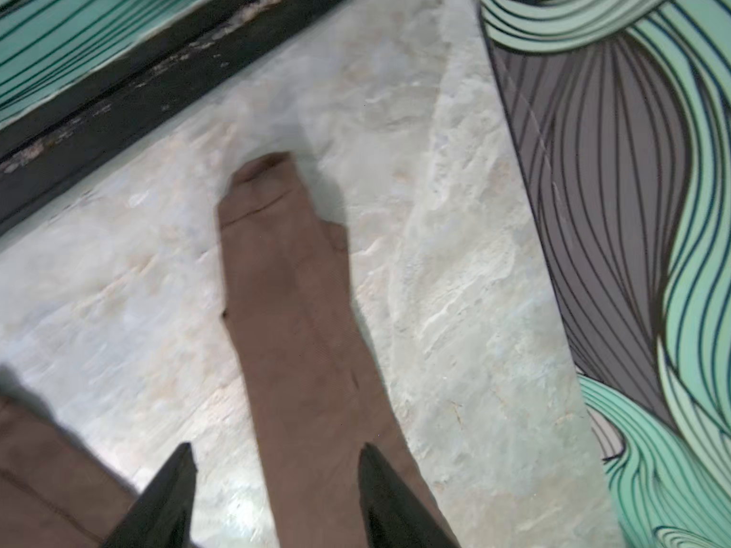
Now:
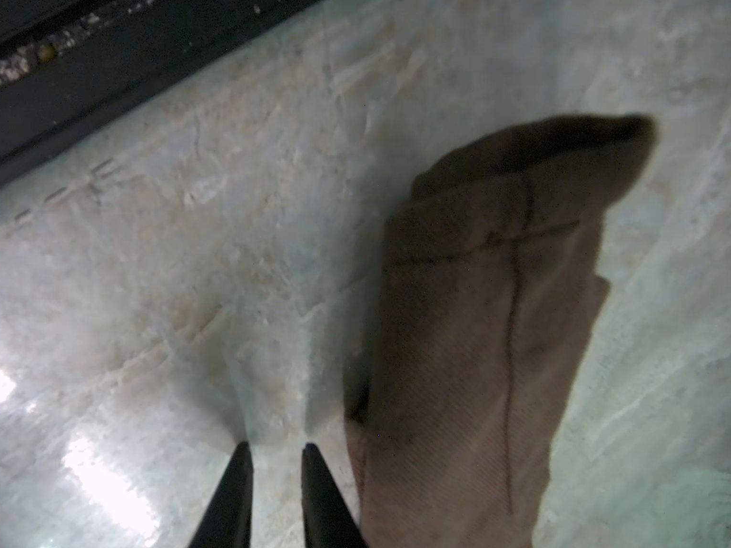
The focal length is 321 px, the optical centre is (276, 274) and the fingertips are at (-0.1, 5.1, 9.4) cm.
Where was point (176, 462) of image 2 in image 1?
[138, 344]
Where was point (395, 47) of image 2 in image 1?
[220, 126]
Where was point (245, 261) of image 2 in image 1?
[161, 232]
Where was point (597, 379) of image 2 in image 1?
[405, 294]
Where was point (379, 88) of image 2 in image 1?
[216, 144]
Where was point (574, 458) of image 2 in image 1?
[411, 352]
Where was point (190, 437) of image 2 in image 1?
[143, 331]
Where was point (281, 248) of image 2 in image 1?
[179, 225]
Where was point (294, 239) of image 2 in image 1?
[185, 220]
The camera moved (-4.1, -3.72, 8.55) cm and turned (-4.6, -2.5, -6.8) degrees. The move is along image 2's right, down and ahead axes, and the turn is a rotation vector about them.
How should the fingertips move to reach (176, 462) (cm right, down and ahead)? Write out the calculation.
Same point in image 1: (138, 344)
Lens distortion: small
Without the rotation = (138, 344) rotated by (4.6, 2.5, 6.8) degrees = (150, 301)
Parallax in y = 301 - 462 = -161 px
Pixels from centre = 301 - 274 = 27 px
Depth = (focal length * move down - pixels from centre * move ahead) / parallax = (321 * (-3.72) - 27 * 8.55) / (-161) = (-1194.12 - 230.85) / (-161) = -1424.97 / (-161) = 8.9 cm
Right of the camera ≈ -2.7 cm
Down from the camera ≈ 4.8 cm
From the fingertips = (right, down, depth) - fingertips = (-2.7, 4.8, 8.9) - (-0.1, 5.1, 9.4) = (-2.6, -0.3, -0.5) cm
If I closed now, would that point be between the fingertips? maybe
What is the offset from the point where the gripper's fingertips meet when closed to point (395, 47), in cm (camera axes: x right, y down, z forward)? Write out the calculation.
Same point in image 1: (220, 126)
Lens distortion: small
Without the rotation = (220, 126) rotated by (4.6, 2.5, 6.8) degrees = (252, 89)
Parallax in x = 252 - 395 = -143 px
Pixels from centre = 252 - 276 = -24 px
Depth = (focal length * move right - pixels from centre * move ahead) / parallax = (321 * (-4.1) - (-24) * 8.55) / (-143) = (-1316.1 - (-205.2)) / (-143) = -1110.9 / (-143) = 7.8 cm
Right of the camera ≈ 2.9 cm
Down from the camera ≈ -5.2 cm
From the fingertips = (right, down, depth) - fingertips = (2.9, -5.2, 7.8) - (-0.1, 5.1, 9.4) = (3.0, -10.3, -1.6) cm
If I closed now, would that point be between the fingertips? no
